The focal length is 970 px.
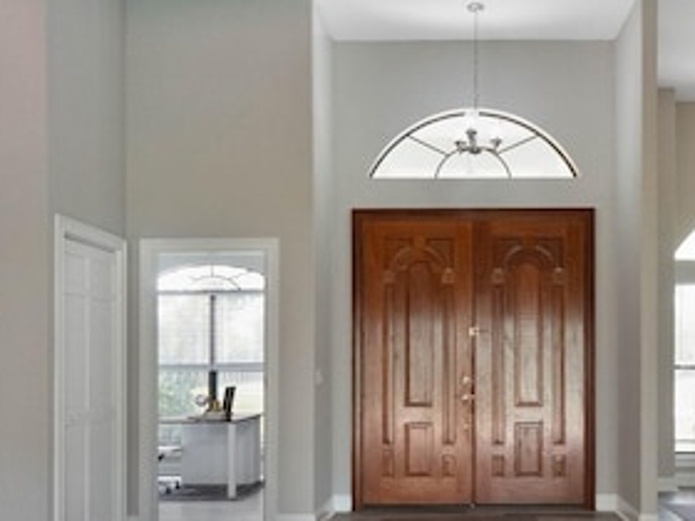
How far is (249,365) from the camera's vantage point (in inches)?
407

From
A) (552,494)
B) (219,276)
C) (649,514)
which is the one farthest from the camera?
(219,276)

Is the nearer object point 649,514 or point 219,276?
point 649,514

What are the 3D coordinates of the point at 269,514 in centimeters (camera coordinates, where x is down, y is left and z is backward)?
(169, 51, -642)

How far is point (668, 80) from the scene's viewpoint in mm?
8047

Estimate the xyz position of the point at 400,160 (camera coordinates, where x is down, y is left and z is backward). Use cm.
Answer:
(-76, -43, -762)

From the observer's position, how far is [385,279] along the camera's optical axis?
294 inches

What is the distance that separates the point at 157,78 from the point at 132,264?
4.04ft

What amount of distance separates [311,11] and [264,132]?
86 cm

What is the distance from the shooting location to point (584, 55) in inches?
290

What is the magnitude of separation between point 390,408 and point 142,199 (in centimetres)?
234

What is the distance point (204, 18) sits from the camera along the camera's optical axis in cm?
670

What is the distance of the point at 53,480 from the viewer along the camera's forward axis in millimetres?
5258

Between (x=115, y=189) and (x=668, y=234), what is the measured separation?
467cm

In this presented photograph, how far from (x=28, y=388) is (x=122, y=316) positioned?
124 centimetres

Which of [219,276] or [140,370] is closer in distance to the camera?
[140,370]

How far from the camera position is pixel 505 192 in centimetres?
745

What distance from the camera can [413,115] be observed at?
24.7 ft

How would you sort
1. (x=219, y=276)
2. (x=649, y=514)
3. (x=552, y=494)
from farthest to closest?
(x=219, y=276), (x=552, y=494), (x=649, y=514)

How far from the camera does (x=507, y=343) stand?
730 centimetres

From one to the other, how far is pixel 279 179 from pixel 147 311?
122 cm

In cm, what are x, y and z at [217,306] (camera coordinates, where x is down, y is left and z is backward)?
(51, 136, -1055)
